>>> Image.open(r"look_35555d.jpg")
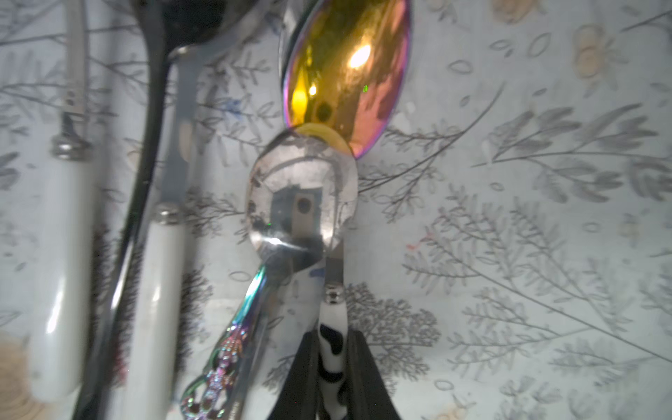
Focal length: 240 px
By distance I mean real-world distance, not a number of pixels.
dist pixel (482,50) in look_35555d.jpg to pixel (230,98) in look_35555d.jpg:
4in
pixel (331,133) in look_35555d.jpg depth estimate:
3in
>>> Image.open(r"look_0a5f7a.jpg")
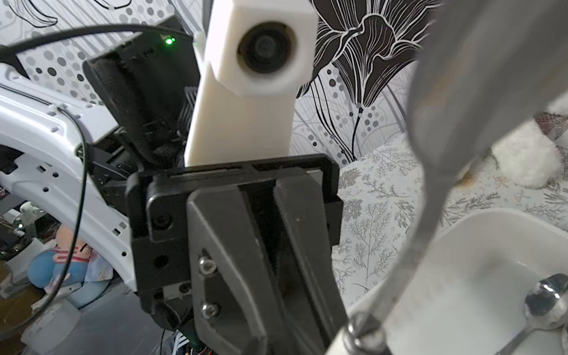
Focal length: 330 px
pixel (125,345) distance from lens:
24in
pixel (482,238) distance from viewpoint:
14in
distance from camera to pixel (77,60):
25in
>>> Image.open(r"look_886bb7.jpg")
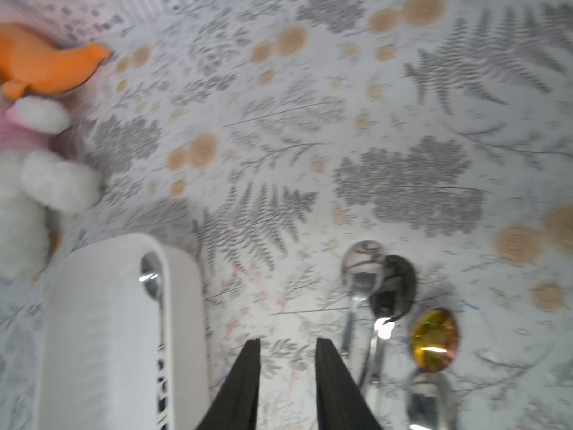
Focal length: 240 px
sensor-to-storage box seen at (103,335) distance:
11in
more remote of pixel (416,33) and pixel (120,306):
pixel (120,306)
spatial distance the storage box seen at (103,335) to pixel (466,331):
15in
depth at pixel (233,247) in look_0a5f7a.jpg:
5in
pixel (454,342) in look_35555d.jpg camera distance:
4in
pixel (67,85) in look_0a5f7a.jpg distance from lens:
26in
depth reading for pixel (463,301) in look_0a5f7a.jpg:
14in
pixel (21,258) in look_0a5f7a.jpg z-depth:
45in
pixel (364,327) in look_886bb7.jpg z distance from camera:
8in
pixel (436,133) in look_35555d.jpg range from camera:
3in
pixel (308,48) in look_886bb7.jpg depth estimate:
11in
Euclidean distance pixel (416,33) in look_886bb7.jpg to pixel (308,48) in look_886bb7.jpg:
5in
